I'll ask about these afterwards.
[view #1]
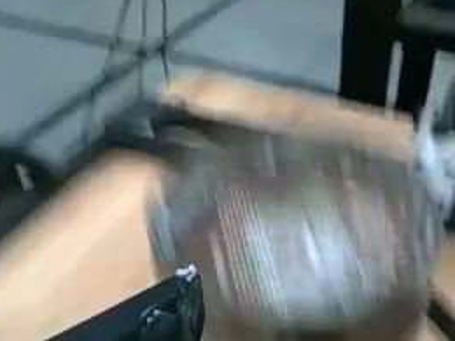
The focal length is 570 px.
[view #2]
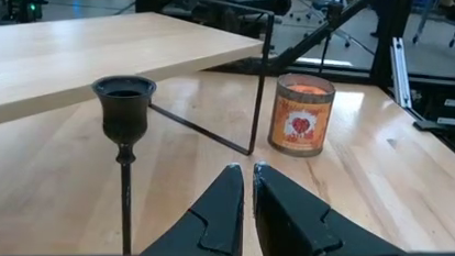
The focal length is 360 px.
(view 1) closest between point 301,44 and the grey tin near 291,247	grey tin near 291,247
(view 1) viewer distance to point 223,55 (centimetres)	274
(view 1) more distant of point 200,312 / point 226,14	point 226,14
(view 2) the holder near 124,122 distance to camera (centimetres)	18
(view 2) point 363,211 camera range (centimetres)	38
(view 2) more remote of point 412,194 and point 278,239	point 412,194
